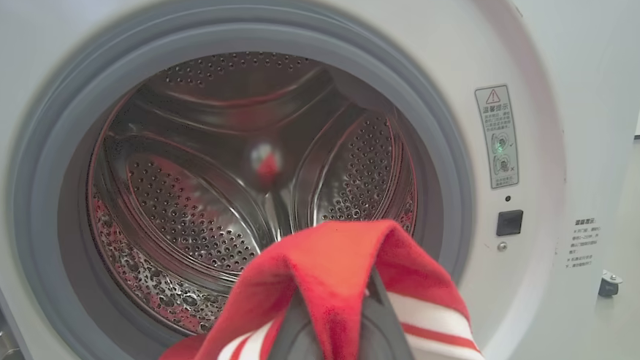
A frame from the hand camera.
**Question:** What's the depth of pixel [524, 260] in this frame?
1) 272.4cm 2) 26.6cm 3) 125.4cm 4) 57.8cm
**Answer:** 2

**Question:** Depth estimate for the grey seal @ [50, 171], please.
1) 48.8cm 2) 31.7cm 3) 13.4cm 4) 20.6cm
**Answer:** 4

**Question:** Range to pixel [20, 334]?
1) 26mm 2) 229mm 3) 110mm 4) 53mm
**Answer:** 2

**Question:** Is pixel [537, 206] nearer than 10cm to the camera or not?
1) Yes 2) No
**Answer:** 2

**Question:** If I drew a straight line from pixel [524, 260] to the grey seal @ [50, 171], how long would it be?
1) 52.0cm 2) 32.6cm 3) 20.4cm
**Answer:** 2

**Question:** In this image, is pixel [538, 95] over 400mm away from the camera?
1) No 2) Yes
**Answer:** 1

